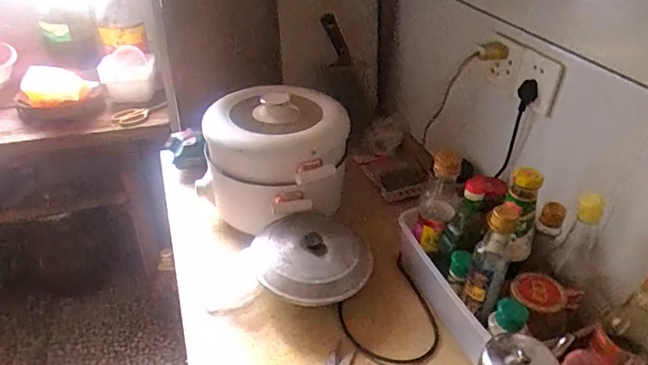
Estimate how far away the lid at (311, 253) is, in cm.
79.6
